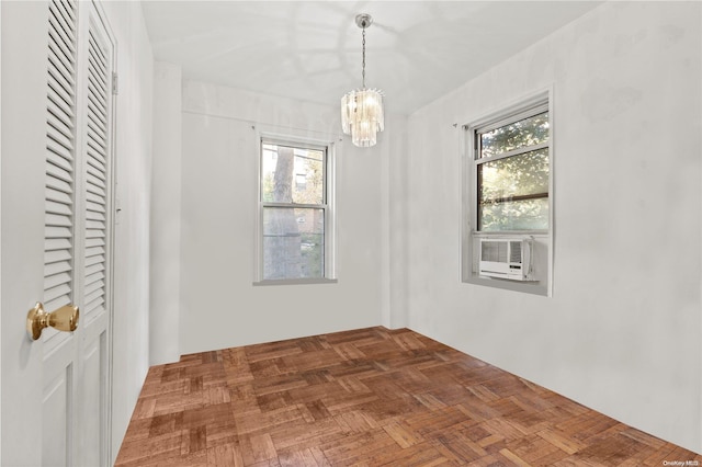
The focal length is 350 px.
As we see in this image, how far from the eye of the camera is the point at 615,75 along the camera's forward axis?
80.7 inches

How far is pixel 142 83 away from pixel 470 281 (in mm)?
2935

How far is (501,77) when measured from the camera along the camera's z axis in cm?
282

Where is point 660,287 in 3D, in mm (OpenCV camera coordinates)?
(1646, 288, 1852)

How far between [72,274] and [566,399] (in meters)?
2.72

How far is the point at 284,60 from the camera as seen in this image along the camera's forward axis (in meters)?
2.77

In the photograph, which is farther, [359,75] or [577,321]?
[359,75]

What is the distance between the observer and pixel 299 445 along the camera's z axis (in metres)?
1.80

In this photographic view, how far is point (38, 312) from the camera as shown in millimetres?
604

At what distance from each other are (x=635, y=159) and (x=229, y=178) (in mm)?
3037

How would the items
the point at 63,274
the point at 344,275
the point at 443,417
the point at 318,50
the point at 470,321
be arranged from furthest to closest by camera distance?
1. the point at 344,275
2. the point at 470,321
3. the point at 318,50
4. the point at 443,417
5. the point at 63,274

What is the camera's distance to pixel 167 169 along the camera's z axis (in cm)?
285

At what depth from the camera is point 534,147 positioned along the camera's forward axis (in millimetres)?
2682

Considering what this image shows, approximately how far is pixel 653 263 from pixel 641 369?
1.95 ft

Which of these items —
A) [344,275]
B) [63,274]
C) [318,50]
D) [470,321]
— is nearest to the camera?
[63,274]

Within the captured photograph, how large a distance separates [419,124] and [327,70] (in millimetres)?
1282

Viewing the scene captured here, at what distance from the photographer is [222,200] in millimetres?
3242

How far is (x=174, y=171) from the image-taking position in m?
2.88

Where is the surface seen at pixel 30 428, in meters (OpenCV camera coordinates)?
(-0.55, 0.33, 0.60)

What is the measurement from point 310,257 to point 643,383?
9.11 ft

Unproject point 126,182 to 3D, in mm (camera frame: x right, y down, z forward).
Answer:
(-1193, -271, 1854)

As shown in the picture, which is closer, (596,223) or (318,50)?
(596,223)

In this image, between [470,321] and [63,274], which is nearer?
[63,274]
